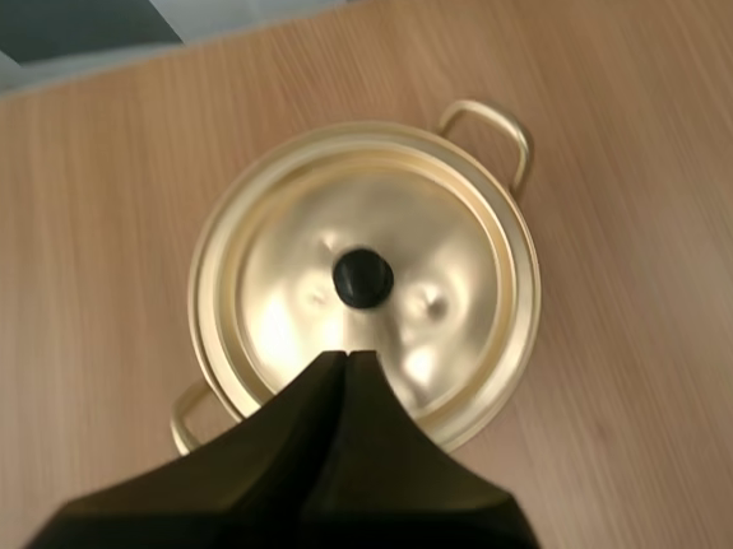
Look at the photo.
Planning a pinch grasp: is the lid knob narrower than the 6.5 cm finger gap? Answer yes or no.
yes
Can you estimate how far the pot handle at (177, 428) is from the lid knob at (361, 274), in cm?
approx. 10.2 cm
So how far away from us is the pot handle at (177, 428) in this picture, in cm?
approx. 20.9 cm
